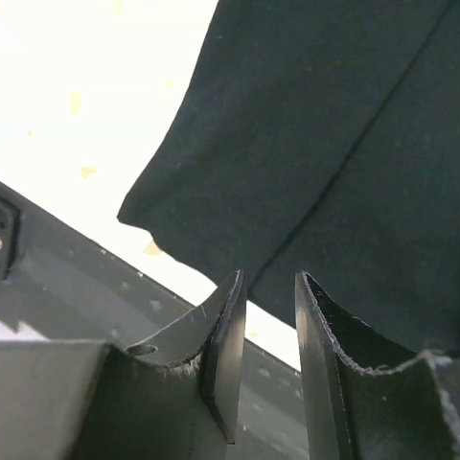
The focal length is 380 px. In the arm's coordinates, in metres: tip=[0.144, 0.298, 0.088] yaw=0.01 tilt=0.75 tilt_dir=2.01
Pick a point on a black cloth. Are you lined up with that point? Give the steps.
Black cloth: pixel (375, 146)
Spot straight below the gripper: (317, 243)
Offset right in the picture ≈ 0.030 m
Offset up in the picture ≈ 0.054 m
Picture right, in the arm's axes = (cos(yaw), sin(yaw)) = (cos(0.01), sin(0.01)) = (1.000, 0.010)
Picture up, in the arm's axes = (-sin(yaw), cos(yaw)) = (-0.010, 1.000)
Move = offset right × picture right + offset up × picture up = 0.030 × (1.000, 0.010) + 0.054 × (-0.010, 1.000) = (0.029, 0.054) m
Target = tip + move = (0.144, 0.298) + (0.029, 0.054) = (0.173, 0.352) m
Length of the move = √(0.029² + 0.054²) = 0.061 m
Lined up (within 0.02 m)? 0.061 ≥ 0.02, so no
